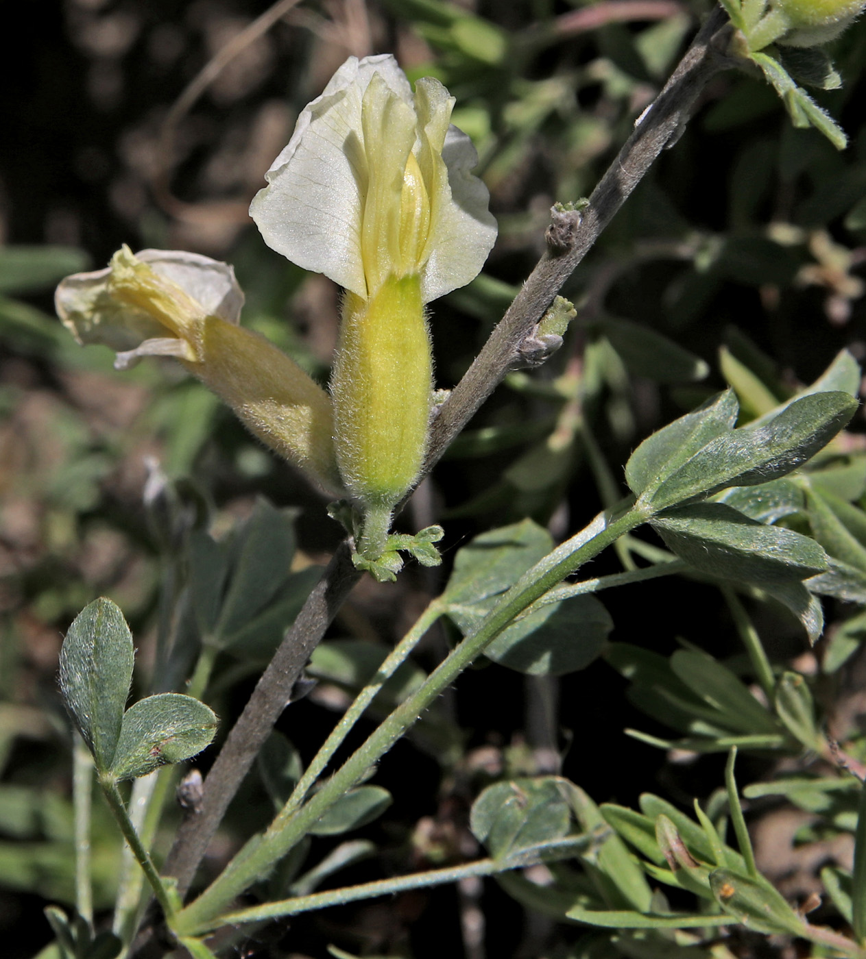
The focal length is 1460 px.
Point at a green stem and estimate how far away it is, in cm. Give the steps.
Position in the image: (400, 719)
Edge pixels: (180, 934), (642, 512)
Size in pixels = sqrt((642 - 180)**2 + (934 - 512)**2) = 626 px
Actual size ~ 3.2 cm
Depth = focal length * actual size / size in pixels = 1460 * 3.2 / 626 = 7.5 cm
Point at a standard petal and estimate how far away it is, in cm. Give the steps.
Position in the image: (324, 179)
Edge pixels: (302, 266), (357, 59)
Size in pixels = sqrt((357 - 302)**2 + (266 - 59)**2) = 214 px
Actual size ~ 1.1 cm
Depth = focal length * actual size / size in pixels = 1460 * 1.1 / 214 = 7.5 cm
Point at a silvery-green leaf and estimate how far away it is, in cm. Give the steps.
Position in the image: (758, 451)
Edge pixels: (650, 503), (856, 403)
Size in pixels = sqrt((856 - 650)**2 + (503 - 403)**2) = 229 px
Actual size ~ 1.1 cm
Depth = focal length * actual size / size in pixels = 1460 * 1.1 / 229 = 7.0 cm
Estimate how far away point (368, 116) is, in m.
0.071
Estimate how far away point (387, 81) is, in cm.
7.2
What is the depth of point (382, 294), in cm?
7.3
